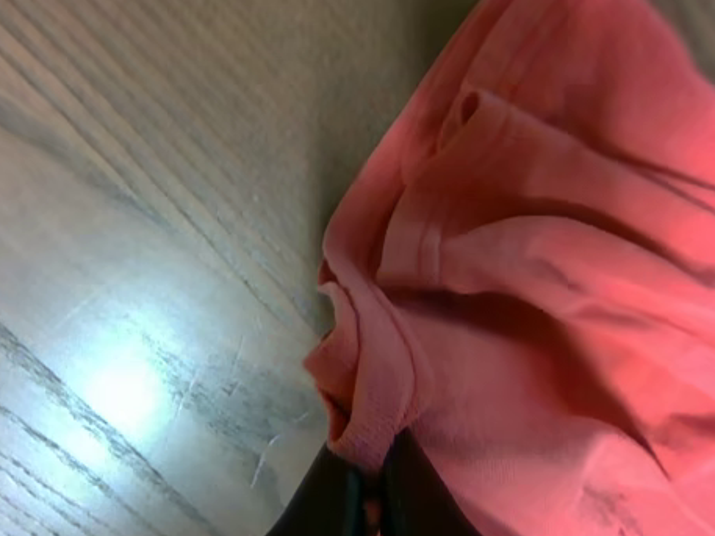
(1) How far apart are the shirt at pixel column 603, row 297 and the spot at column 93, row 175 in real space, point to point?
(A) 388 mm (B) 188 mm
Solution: (B)
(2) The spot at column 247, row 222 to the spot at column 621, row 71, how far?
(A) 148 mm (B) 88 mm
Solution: (A)
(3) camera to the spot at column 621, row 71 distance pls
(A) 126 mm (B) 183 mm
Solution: (B)
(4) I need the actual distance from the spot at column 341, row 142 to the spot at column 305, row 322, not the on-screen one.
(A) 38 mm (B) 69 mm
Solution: (B)
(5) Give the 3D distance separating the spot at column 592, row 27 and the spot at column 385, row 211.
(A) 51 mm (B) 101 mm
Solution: (B)
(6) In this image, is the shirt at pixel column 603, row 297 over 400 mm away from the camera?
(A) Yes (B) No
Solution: (B)
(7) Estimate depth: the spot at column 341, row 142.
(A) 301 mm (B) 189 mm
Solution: (B)
